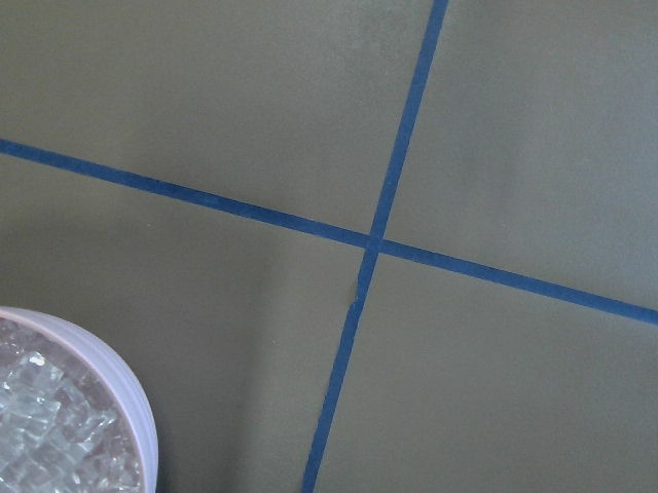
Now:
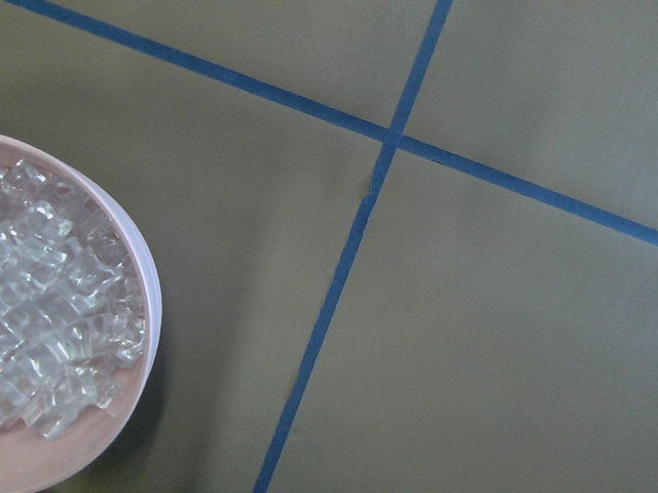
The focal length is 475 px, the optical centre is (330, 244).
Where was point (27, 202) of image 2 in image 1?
[19, 353]
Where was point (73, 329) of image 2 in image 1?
[71, 475]
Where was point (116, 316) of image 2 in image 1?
[113, 458]
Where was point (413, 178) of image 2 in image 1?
[398, 280]
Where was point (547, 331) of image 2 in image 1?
[550, 419]
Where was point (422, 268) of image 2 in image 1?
[416, 368]
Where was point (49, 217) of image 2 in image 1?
[41, 364]
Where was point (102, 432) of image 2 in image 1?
out of view
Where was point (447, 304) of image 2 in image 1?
[446, 401]
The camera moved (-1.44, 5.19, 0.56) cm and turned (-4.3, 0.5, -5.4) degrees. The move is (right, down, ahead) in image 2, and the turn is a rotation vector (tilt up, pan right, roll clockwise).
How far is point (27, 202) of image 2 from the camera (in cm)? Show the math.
Match in image 1: (19, 353)
Lens distortion: small
With the camera's turn undone = (19, 353) rotated by (4.3, -0.5, 5.4) degrees = (10, 287)
Parallax in y = 287 − 202 = 85 px
Pixels from centre = 287 − 244 = 43 px
Depth = (focal length × move down − pixels from centre × move ahead) ÷ parallax = (475 × 5.19 − 43 × 0.56) ÷ 85 = (2465.25 − 24.08) ÷ 85 = 2441.17 ÷ 85 = 28.7 cm
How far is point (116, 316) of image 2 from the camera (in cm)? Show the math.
Match in image 1: (113, 458)
Lens distortion: small
With the camera's turn undone = (113, 458) rotated by (4.3, -0.5, 5.4) degrees = (97, 397)
Parallax in y = 397 − 316 = 81 px
Pixels from centre = 397 − 244 = 153 px
Depth = (focal length × move down − pixels from centre × move ahead) ÷ parallax = (475 × 5.19 − 153 × 0.56) ÷ 81 = (2465.25 − 85.68) ÷ 81 = 2379.57 ÷ 81 = 29.4 cm
